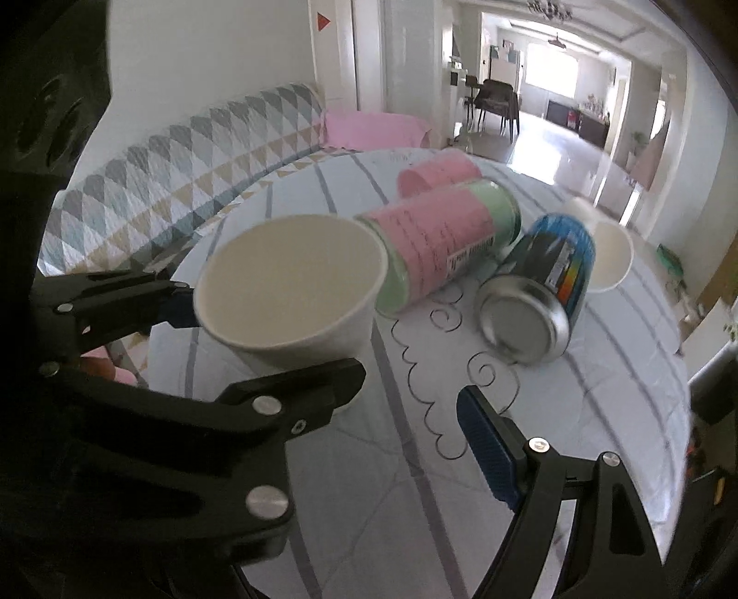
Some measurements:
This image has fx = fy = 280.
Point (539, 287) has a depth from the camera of 13 cm.
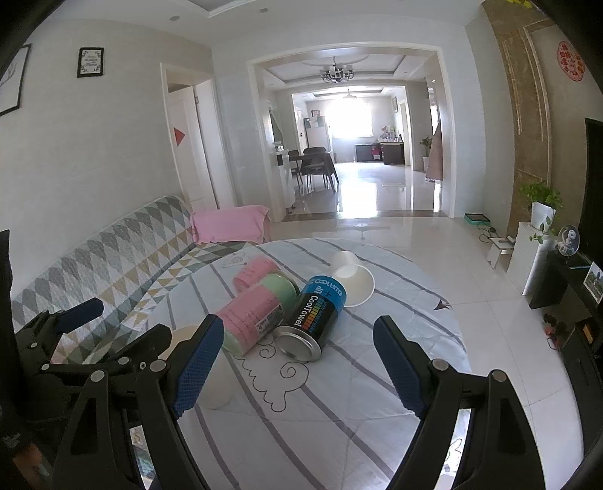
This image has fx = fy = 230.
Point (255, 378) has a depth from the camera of 26 cm.
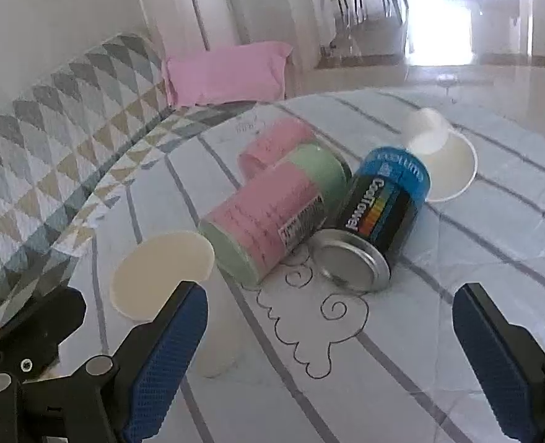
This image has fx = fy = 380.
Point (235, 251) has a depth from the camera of 29 cm.
